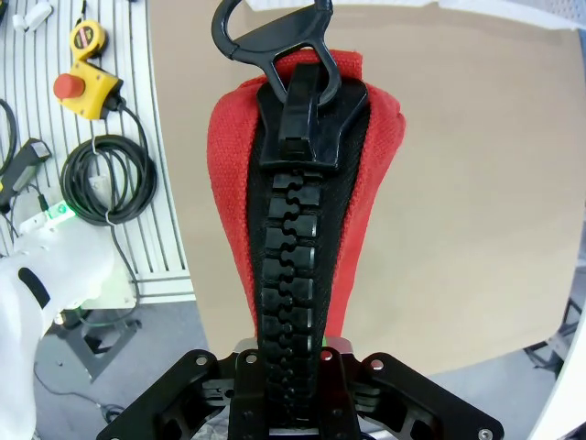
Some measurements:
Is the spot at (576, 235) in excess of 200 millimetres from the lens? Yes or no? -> Yes
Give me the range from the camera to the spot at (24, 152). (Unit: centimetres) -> 42.8 centimetres
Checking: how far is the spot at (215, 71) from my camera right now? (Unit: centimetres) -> 32.8 centimetres
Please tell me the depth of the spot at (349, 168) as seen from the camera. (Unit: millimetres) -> 83 millimetres
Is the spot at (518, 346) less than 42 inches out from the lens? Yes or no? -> Yes
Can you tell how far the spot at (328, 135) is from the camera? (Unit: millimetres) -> 82 millimetres
